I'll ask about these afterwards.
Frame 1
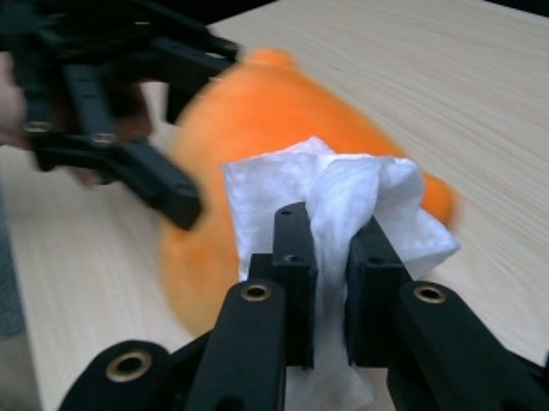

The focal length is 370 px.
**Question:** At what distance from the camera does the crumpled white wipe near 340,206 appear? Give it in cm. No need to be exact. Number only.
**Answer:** 9

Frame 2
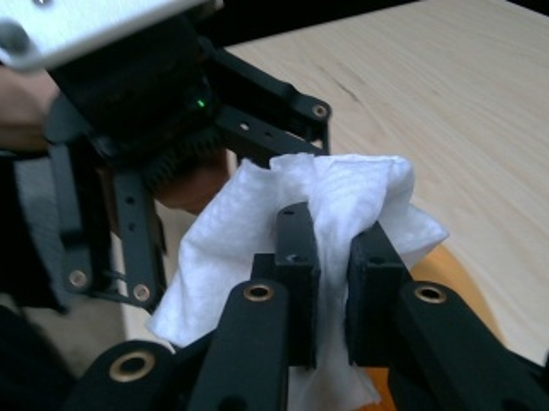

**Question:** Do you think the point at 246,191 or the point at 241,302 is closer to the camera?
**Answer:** point at 241,302

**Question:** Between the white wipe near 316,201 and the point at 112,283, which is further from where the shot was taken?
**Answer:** point at 112,283

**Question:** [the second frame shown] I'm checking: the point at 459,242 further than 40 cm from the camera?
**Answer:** no

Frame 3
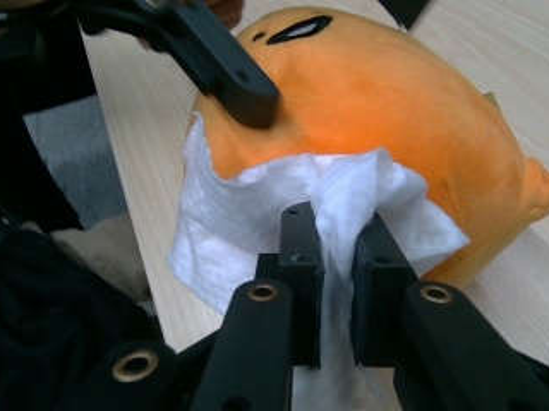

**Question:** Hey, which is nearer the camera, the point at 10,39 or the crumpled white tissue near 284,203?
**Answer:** crumpled white tissue near 284,203

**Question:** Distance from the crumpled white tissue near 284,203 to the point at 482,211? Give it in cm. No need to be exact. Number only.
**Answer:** 5

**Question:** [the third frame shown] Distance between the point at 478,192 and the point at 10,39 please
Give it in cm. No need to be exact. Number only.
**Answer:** 39

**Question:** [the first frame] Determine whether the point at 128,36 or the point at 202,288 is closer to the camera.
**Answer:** point at 202,288

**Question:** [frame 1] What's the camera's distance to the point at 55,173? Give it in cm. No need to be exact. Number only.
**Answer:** 34

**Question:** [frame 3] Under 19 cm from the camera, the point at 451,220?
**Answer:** yes

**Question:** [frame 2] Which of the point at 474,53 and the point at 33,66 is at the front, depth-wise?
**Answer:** point at 33,66

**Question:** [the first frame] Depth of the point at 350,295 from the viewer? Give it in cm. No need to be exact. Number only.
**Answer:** 8

